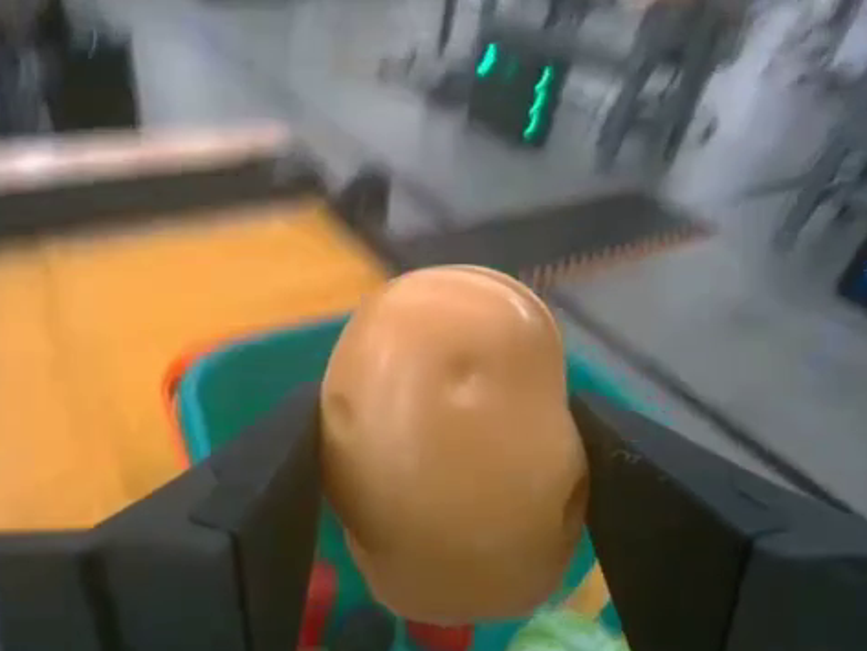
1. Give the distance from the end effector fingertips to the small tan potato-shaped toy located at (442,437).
0.8 in
